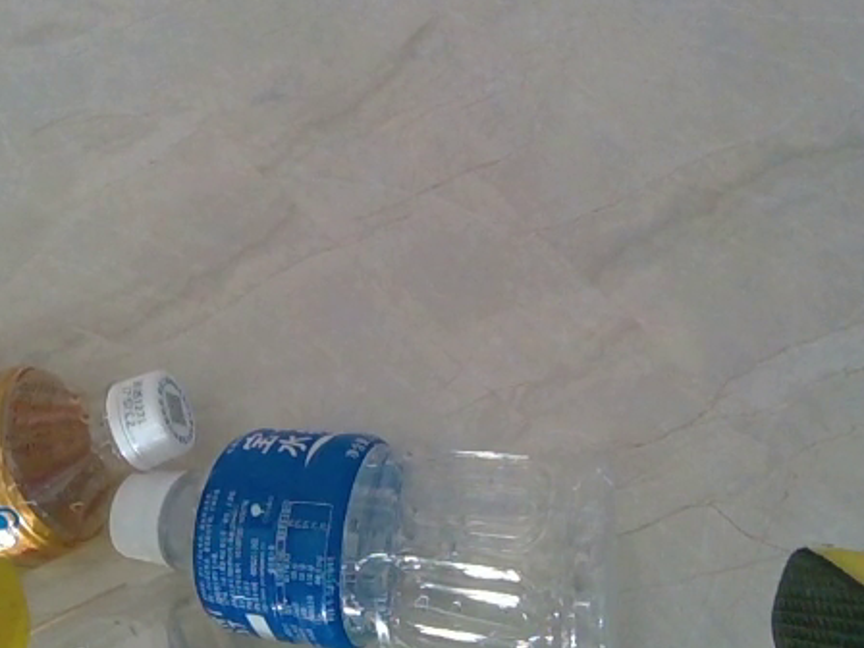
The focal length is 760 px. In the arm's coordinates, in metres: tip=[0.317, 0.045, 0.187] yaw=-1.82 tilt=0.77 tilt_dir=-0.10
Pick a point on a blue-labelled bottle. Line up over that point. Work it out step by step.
Blue-labelled bottle: pixel (326, 540)
Spot straight below the gripper: (461, 565)
Gap right in the picture ≈ -0.037 m
Gap up in the picture ≈ 0.006 m
Picture right, in the arm's axes = (cos(yaw), sin(yaw)) = (cos(-1.82), sin(-1.82)) = (-0.247, -0.969)
Picture up, in the arm's axes = (-sin(yaw), cos(yaw)) = (0.969, -0.247)
Move = gap right × picture right + gap up × picture up = -0.037 × (-0.247, -0.969) + 0.006 × (0.969, -0.247) = (0.015, 0.034) m
Target = tip + move = (0.317, 0.045) + (0.015, 0.034) = (0.332, 0.079) m
Length of the move = √(0.015² + 0.034²) = 0.037 m
Lined up already (within 0.02 m)? 0.037 ≥ 0.02, so no
